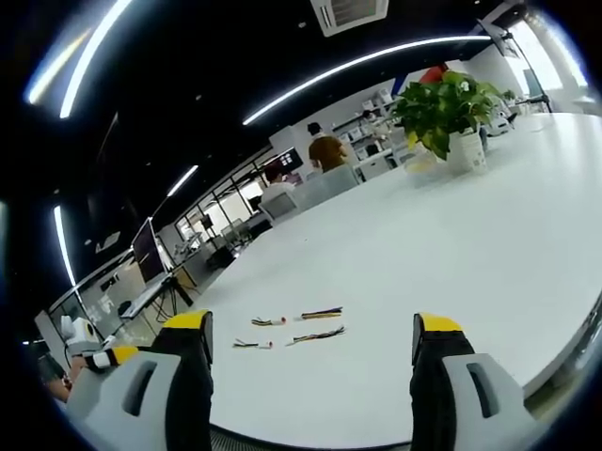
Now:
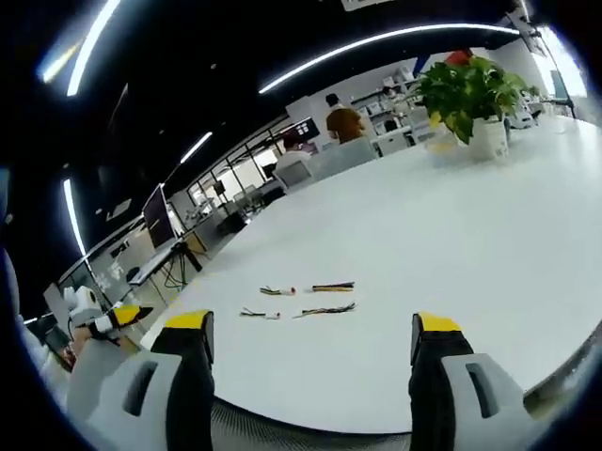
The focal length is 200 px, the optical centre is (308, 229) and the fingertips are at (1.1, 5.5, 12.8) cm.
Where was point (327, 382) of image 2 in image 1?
[323, 403]
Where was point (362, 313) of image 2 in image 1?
[352, 336]
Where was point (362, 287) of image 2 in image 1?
[350, 311]
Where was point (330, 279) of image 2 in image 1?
[319, 306]
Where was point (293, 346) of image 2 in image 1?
[286, 372]
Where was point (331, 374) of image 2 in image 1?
[326, 395]
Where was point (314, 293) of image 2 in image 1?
[304, 320]
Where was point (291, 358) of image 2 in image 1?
[285, 383]
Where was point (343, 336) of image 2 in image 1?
[335, 359]
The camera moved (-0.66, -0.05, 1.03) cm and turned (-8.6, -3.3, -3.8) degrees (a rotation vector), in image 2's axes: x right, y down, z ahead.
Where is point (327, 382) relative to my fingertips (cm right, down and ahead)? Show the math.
Same point in image 1: (323, 403)
Lens distortion: too large to triangulate
Depth by eye ~ 15.5 cm
Right of the camera ~ 1.9 cm
Down from the camera ~ 15.3 cm
Offset = (right, down, depth) - fingertips = (1.9, 15.3, 15.5) - (1.1, 5.5, 12.8) = (0.8, 9.8, 2.7) cm
Between the fingers? no
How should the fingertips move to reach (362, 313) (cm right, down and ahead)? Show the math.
Same point in image 1: (352, 336)
Lens distortion: too large to triangulate
Depth by eye ~ 22.2 cm
Right of the camera ~ 6.6 cm
Down from the camera ~ 10.2 cm
Offset = (right, down, depth) - fingertips = (6.6, 10.2, 22.2) - (1.1, 5.5, 12.8) = (5.5, 4.7, 9.4) cm
Between the fingers? no
